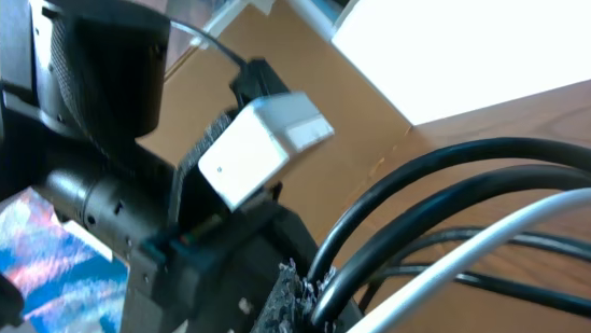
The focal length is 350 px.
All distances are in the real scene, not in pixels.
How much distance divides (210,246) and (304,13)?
3.182ft

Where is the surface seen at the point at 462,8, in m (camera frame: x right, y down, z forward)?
(0.289, -0.274, 0.598)

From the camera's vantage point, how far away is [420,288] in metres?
0.067

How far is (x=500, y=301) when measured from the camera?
36.4 centimetres

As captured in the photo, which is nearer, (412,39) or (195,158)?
(195,158)

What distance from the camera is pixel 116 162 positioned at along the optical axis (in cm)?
18.2

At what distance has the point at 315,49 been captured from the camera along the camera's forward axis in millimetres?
999

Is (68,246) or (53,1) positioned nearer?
(53,1)

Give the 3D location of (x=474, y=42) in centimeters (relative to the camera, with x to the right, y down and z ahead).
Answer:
(33.0, -22.8, 63.7)

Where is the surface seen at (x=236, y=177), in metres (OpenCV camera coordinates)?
(-0.023, 0.004, 0.136)

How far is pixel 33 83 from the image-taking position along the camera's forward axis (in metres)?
0.173

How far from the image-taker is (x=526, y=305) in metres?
0.335

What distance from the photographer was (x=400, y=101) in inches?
39.13

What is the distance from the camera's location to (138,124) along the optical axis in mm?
176

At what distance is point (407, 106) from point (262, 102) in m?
0.933

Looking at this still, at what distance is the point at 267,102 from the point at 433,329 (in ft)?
1.307

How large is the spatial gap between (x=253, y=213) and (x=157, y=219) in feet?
0.149

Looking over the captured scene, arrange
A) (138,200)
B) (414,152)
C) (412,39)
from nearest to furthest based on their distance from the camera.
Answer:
(138,200)
(412,39)
(414,152)

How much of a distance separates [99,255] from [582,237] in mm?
999

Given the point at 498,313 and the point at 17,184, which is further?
the point at 498,313

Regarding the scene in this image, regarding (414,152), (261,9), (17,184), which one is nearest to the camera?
(17,184)

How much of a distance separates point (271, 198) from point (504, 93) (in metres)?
0.658

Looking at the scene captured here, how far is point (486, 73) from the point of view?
67.1cm
